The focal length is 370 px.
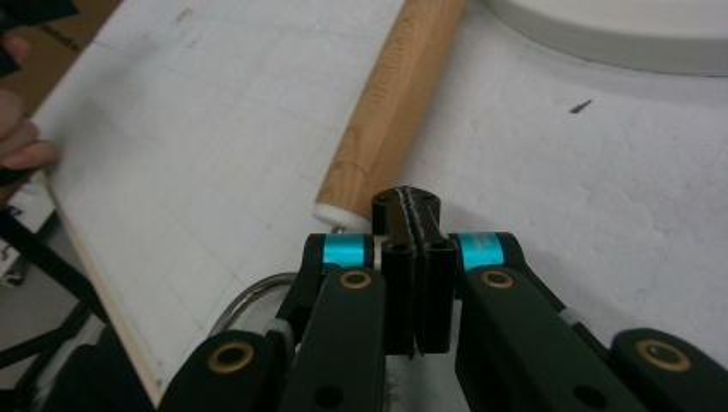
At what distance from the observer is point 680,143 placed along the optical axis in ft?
0.300

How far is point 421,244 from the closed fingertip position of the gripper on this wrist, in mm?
36

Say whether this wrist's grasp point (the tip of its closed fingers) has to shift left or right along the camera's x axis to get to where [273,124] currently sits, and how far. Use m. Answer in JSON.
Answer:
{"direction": "left", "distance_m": 0.051}

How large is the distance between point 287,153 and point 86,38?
6.006 ft

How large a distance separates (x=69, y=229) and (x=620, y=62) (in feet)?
0.987

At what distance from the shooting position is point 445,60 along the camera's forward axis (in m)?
0.141

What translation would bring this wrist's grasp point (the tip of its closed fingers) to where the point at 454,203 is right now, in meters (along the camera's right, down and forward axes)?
(0.019, -0.009, 0.002)

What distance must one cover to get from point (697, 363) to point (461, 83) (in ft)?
0.346

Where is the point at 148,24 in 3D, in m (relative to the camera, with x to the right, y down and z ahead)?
(-0.193, -0.164, 0.333)

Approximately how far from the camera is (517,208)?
0.343 ft

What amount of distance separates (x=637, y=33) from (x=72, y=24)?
192.7 cm

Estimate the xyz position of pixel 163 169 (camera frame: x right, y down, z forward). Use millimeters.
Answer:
(-113, -22, 212)

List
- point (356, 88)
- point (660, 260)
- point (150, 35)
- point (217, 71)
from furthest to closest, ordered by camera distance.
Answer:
point (150, 35) > point (217, 71) > point (356, 88) > point (660, 260)

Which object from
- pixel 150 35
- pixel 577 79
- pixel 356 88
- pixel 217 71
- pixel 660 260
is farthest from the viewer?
pixel 150 35

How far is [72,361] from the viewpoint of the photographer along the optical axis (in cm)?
29.9

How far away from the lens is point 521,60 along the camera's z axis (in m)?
0.124

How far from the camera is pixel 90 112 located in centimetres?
31.1

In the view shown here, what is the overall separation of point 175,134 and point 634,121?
22.3 cm

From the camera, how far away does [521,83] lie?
4.75 inches

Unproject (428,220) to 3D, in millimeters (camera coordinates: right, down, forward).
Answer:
(15, 3, 83)

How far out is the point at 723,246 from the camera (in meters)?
0.080

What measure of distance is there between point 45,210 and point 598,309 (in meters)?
2.050

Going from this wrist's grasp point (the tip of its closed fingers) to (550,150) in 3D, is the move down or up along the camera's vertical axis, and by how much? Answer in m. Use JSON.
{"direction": "up", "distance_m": 0.025}

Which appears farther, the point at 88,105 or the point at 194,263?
the point at 88,105

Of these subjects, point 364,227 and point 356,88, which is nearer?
point 364,227

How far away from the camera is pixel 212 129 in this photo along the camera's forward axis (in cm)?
20.5

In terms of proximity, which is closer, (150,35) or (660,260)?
(660,260)
